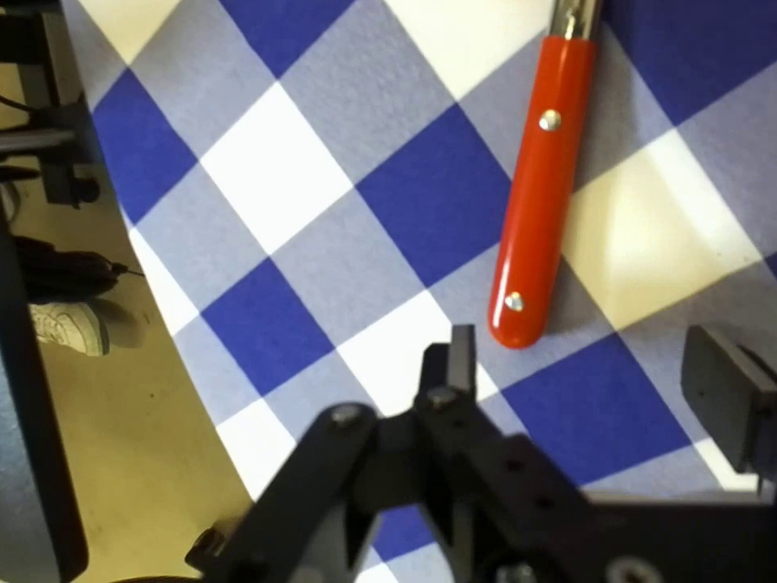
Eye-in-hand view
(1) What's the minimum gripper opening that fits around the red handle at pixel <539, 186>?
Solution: About 1.6 cm.
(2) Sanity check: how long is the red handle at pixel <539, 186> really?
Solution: About 8.5 cm.
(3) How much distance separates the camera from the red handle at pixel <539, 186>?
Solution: About 15.9 cm.
